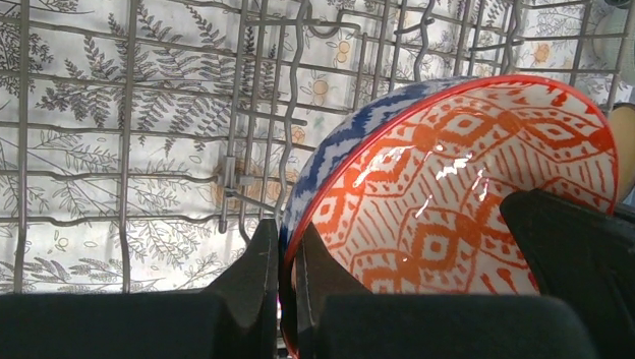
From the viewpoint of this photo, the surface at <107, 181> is 11.1 inches away.
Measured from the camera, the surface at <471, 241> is 7.2 inches away.
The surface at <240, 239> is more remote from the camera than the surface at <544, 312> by 12.0 inches.
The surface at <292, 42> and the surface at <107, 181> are 6.4 inches apart.
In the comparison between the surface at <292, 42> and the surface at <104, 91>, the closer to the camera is the surface at <104, 91>.
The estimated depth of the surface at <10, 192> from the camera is 10.1 inches.
